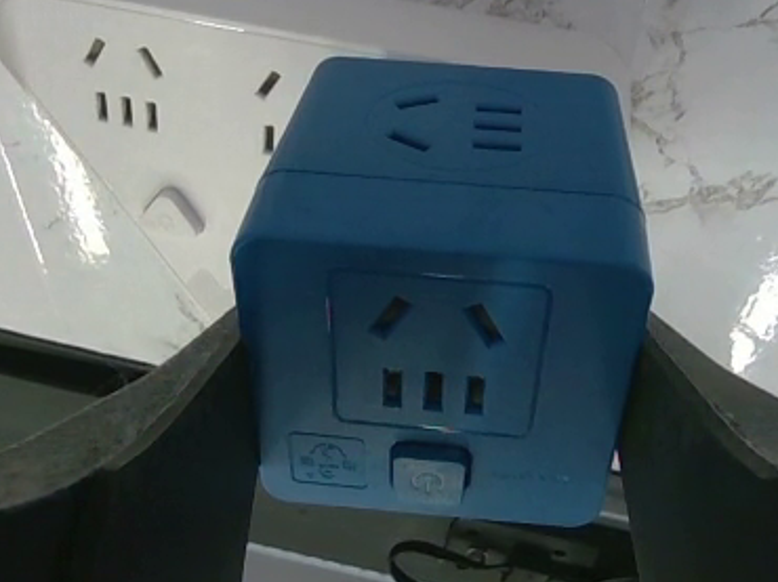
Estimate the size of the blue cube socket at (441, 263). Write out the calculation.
Real size ≈ 7.8 cm
Edge pixels: (423, 512), (457, 66)
Size in the image = √((457 - 423)² + (512 - 66)²) = 447 px
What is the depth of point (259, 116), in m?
0.192
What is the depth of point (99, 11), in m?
0.181
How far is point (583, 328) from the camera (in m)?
0.116
